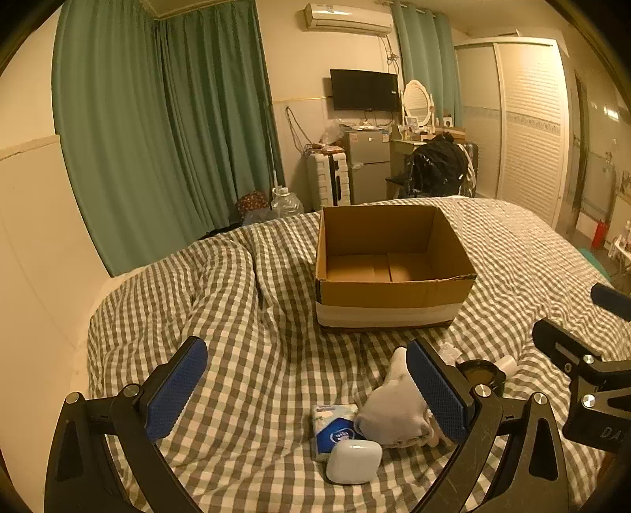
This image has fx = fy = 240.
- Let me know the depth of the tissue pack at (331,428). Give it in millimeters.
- roughly 220 mm
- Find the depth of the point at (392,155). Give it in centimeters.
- roughly 204.5 cm
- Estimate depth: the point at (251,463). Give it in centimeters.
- roughly 17.7 cm
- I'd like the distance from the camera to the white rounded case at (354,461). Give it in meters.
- roughly 0.165 m
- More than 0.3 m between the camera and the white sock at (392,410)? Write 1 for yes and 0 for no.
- 0
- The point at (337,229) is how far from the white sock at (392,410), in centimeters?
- roughly 32.1 cm
